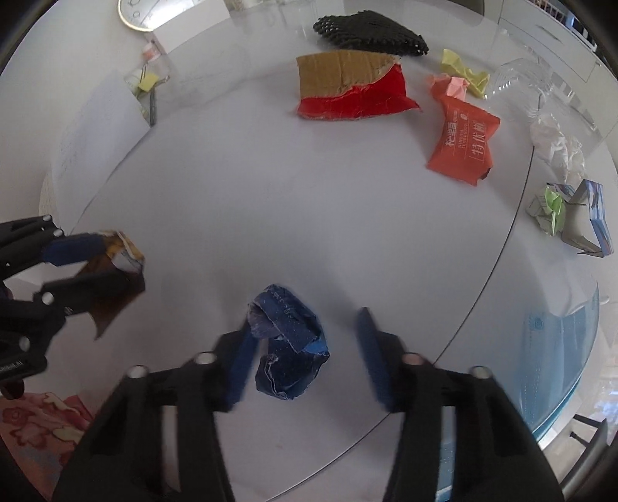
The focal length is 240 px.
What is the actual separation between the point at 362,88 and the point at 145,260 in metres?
0.201

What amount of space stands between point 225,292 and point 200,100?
216 mm

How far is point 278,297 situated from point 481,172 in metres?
0.150

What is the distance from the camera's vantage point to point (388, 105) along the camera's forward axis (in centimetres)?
13.2

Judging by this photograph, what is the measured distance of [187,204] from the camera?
0.531ft

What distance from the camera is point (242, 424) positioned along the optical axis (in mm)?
113

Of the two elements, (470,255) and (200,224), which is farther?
(200,224)

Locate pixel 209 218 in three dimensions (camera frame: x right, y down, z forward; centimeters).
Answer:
(-6.9, -2.5, 15.5)

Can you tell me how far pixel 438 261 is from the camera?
0.411ft

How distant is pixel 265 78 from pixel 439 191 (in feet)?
0.668

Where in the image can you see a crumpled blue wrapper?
(290, 347)

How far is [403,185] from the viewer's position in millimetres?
142

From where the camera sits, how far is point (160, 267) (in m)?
0.150

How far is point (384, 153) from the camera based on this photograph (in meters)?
0.150

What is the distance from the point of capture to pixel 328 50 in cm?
20.2

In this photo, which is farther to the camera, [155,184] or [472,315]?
[155,184]

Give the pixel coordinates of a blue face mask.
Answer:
[556, 347]

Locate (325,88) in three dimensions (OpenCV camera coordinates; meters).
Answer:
(0.012, -0.113, 0.132)

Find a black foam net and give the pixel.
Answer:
(370, 27)

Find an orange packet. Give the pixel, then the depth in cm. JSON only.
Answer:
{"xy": [463, 146], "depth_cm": 12.5}

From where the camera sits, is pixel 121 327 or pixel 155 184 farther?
pixel 155 184

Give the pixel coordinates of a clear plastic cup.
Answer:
(521,80)
